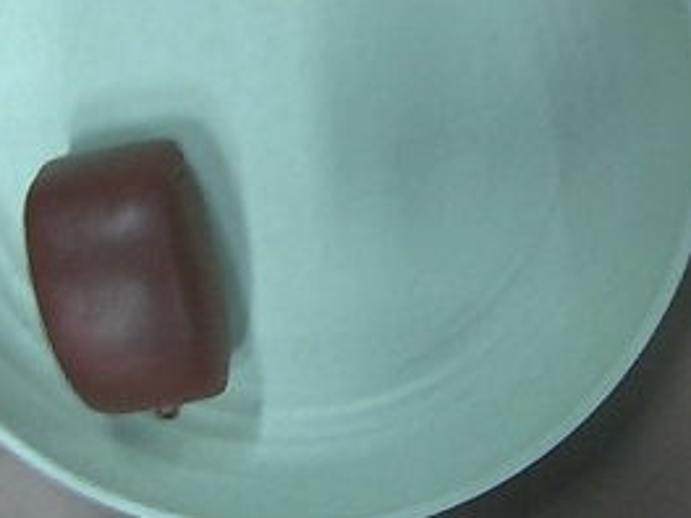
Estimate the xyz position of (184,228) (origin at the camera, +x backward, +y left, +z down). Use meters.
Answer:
(-0.273, 0.036, -0.007)

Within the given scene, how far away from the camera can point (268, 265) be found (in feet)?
0.991

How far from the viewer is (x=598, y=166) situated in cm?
29.0

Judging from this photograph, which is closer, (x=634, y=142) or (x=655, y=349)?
(x=634, y=142)

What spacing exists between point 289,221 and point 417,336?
4.3 cm

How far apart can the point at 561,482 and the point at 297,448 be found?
6.8 centimetres

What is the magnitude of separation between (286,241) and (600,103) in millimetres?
84

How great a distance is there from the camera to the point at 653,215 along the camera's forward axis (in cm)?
28.1

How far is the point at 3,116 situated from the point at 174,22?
47 millimetres

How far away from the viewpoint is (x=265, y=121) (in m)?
0.296

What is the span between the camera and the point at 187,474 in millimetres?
300

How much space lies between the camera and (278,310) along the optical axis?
0.304 meters

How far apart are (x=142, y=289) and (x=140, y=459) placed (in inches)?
2.01

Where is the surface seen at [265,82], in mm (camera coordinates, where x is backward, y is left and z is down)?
(-294, 19, -43)

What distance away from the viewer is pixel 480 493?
11.19 inches

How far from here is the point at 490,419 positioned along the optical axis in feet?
0.966

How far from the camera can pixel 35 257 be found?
0.270m

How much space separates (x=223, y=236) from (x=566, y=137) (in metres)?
0.088

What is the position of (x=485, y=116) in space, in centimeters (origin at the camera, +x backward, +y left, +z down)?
(-29.3, -3.4, -3.5)
